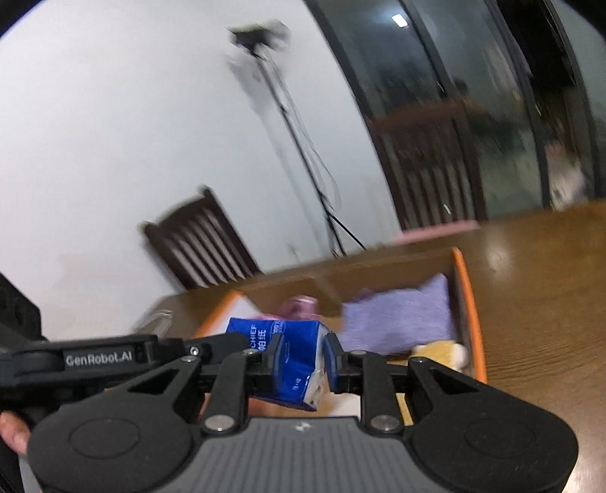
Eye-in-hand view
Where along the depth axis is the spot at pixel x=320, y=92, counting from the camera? around 145.3 cm
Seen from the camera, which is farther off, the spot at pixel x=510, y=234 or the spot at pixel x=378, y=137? the spot at pixel x=378, y=137
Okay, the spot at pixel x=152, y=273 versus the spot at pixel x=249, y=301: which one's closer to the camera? the spot at pixel x=249, y=301
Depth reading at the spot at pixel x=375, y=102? around 149.8 cm
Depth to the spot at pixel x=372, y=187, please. around 171.5 cm
